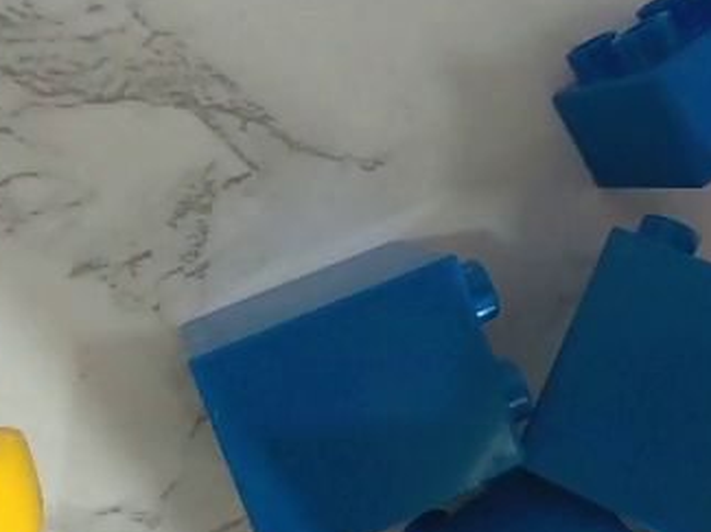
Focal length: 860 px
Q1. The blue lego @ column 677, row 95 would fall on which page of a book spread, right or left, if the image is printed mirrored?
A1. Left.

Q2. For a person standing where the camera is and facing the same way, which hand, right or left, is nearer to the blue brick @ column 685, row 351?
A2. Right.

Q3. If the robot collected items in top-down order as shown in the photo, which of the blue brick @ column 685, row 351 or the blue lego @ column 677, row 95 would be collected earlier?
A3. The blue lego.

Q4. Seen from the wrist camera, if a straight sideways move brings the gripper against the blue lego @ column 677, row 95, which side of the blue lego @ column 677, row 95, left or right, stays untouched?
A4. Right.

